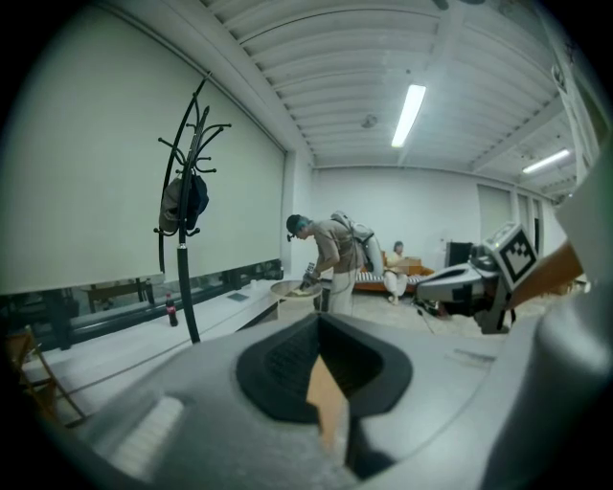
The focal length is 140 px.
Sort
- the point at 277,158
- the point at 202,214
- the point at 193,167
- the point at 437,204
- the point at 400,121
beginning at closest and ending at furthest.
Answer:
the point at 193,167, the point at 202,214, the point at 400,121, the point at 277,158, the point at 437,204

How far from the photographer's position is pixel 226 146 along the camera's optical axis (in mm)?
1171

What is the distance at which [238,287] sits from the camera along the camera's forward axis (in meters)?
1.541

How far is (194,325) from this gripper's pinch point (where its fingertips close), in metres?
0.844

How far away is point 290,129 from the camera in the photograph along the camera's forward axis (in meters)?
1.894

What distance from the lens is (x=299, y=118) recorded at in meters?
1.825

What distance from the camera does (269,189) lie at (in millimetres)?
1974

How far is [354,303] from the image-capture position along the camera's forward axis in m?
2.136

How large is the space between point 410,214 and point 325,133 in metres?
2.317

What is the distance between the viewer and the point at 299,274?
8.517 ft

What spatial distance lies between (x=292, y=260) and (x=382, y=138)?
2.692m

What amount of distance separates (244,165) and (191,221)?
1221mm

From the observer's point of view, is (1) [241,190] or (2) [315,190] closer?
(1) [241,190]

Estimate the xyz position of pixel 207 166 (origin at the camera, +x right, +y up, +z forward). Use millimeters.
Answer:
(-942, 672, 1016)

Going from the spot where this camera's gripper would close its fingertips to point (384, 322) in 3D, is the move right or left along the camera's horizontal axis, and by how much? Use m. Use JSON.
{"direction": "right", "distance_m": 0.863}

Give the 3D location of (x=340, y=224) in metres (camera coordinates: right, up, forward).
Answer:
(0.236, 0.160, 1.287)

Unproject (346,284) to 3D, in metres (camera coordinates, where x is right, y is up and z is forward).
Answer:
(0.293, -0.393, 1.283)

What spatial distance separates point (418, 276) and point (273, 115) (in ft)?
11.152

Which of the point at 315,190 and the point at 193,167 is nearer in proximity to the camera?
the point at 193,167

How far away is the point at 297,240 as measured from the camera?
2.514 meters

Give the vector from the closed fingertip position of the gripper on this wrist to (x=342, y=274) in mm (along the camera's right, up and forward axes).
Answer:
(248, -240, 1180)

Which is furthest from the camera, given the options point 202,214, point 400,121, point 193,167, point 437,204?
point 437,204

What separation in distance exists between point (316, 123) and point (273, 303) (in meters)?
2.816

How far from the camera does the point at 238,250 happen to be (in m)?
1.463

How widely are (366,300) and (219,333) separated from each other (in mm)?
2094

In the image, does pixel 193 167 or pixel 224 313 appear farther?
pixel 224 313

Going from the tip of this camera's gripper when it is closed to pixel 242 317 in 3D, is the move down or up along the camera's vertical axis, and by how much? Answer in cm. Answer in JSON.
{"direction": "down", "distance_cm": 70.8}
